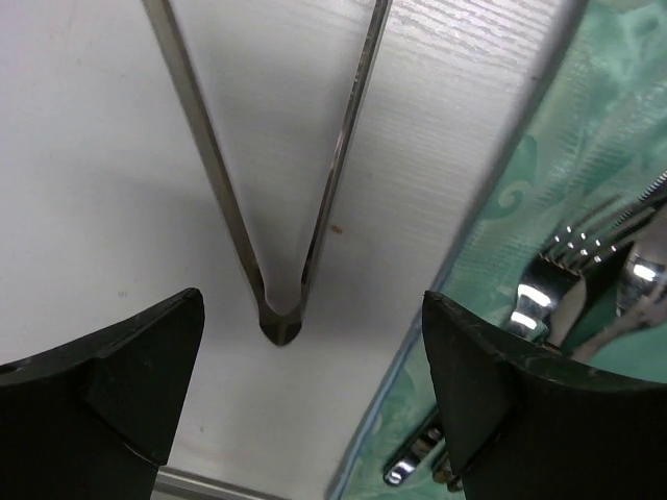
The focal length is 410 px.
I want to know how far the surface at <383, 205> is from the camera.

0.182 meters

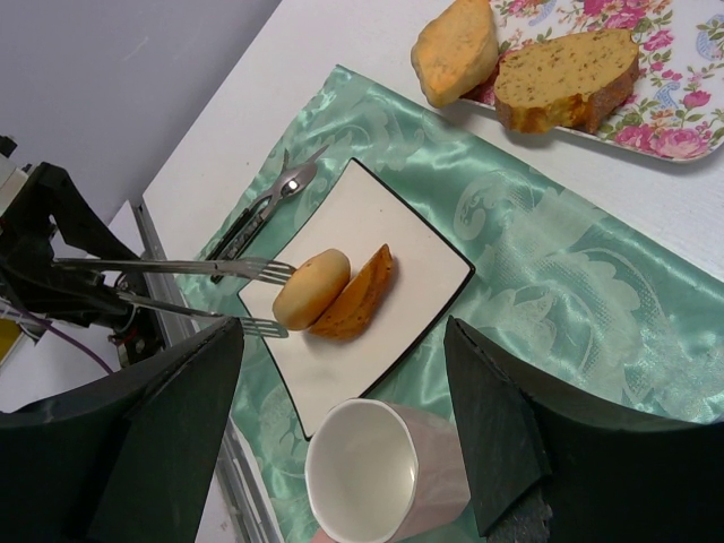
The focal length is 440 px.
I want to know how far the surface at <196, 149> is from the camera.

0.788 meters

